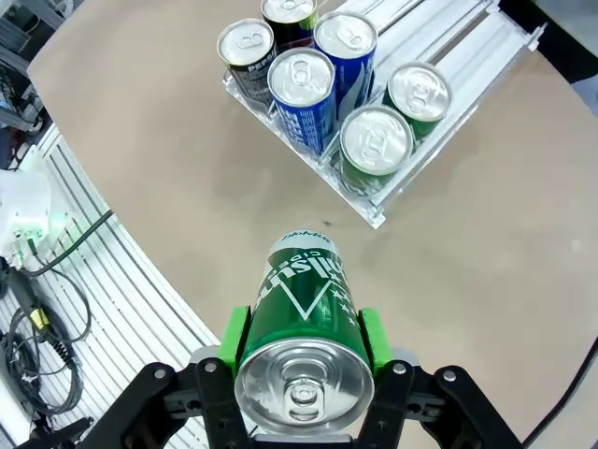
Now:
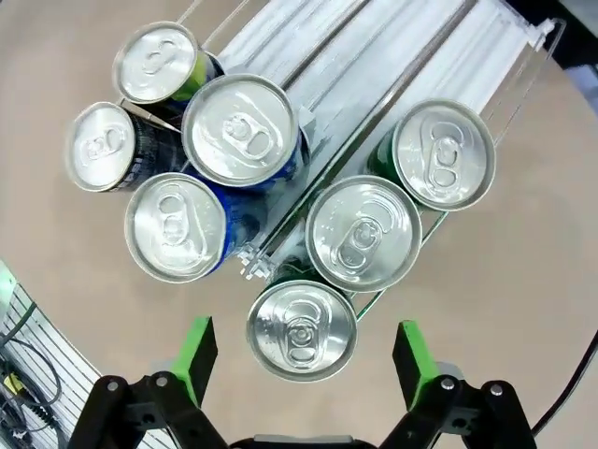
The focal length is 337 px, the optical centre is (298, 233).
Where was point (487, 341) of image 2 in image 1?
[503, 263]
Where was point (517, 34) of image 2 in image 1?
[516, 38]
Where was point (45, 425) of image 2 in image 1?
[60, 367]
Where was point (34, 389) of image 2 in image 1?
[59, 326]
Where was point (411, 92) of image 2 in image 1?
[439, 68]
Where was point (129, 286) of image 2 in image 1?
[209, 188]
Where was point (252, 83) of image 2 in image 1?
[356, 18]
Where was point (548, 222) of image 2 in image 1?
[546, 171]
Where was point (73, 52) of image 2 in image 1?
[186, 17]
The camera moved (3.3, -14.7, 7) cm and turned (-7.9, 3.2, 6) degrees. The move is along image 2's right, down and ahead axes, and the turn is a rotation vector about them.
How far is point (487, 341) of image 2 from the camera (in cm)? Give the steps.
In image 1: (503, 263)
Lens distortion: too large to triangulate
Depth ≈ 28.9 cm
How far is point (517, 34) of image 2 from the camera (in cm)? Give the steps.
In image 1: (516, 38)
Lens distortion: too large to triangulate
Depth ≈ 24.8 cm
